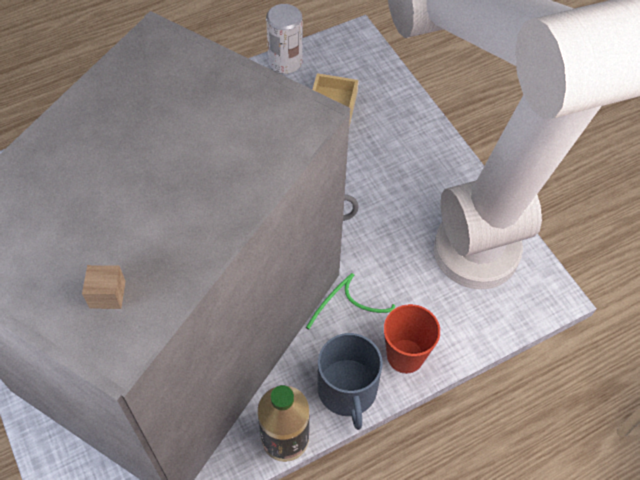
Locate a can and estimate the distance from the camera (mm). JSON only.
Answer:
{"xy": [284, 38], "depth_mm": 1494}

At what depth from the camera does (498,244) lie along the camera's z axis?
124.8cm

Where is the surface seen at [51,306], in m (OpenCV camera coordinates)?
(-0.281, 0.070, 0.857)

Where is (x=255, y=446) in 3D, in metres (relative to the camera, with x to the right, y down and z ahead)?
(-0.094, 0.302, 1.196)

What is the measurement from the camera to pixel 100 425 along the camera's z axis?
0.988 m

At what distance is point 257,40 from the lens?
2.887 metres

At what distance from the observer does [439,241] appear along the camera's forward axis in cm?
134.3

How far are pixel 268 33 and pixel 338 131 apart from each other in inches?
22.93

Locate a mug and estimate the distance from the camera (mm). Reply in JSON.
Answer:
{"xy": [349, 373], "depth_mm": 1253}

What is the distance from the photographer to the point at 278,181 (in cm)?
94.5

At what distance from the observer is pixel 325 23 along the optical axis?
9.629 feet

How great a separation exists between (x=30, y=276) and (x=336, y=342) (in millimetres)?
478

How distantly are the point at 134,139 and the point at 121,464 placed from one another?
18.77 inches

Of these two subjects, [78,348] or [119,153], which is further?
[119,153]

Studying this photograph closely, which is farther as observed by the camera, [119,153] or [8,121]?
[8,121]

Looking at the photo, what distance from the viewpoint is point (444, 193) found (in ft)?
4.165

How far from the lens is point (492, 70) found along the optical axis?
282.6 cm

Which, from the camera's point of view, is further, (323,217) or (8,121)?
(8,121)

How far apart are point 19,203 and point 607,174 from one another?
2099 millimetres
